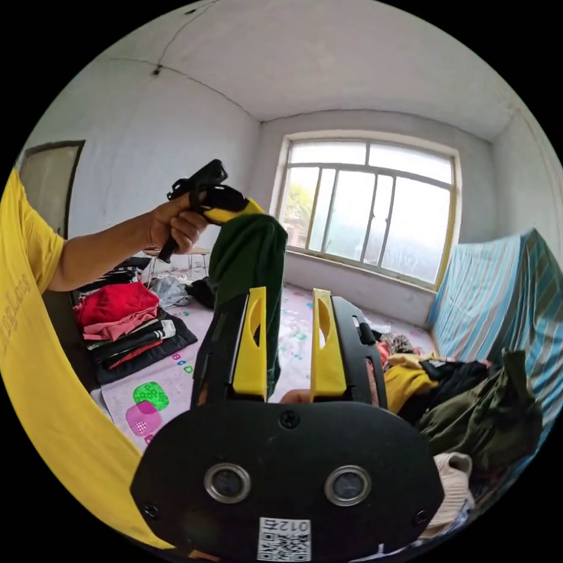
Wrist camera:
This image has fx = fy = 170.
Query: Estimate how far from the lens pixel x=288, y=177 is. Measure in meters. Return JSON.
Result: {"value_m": 3.0}
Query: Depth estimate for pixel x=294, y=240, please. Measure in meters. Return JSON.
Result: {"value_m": 3.1}
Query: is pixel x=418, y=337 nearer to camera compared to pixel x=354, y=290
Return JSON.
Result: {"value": true}
